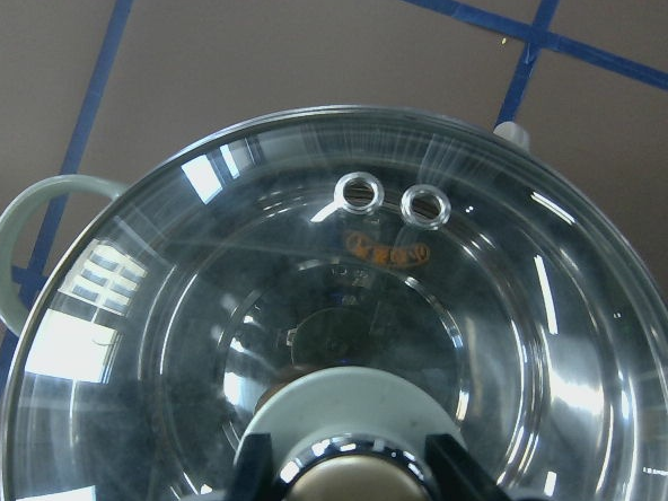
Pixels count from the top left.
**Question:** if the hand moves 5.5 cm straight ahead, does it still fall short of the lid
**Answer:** Yes.

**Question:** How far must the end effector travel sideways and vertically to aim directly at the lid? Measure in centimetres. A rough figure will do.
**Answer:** 3 cm to the right, 6 cm up.

